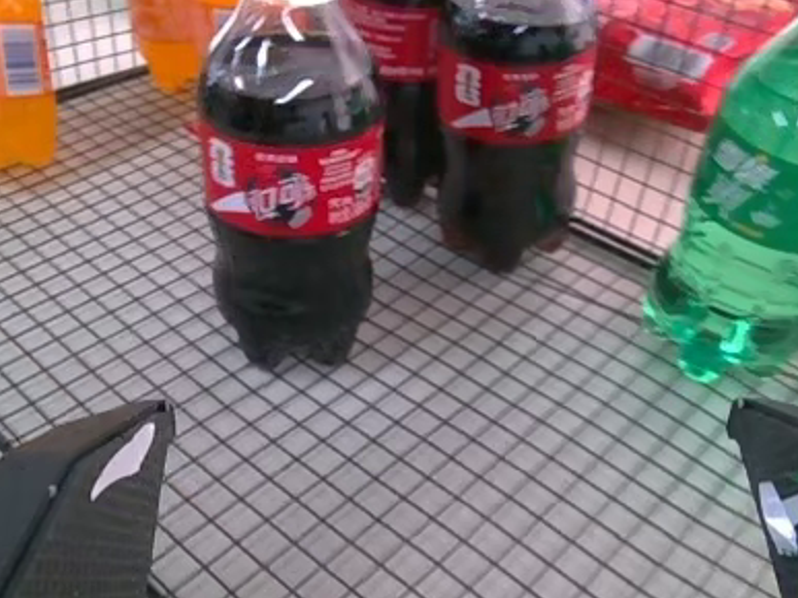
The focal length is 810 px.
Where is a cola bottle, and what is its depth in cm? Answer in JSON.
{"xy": [522, 15], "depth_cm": 29.5}
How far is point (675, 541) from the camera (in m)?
0.269
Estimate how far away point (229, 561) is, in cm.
25.5
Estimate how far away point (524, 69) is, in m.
0.299
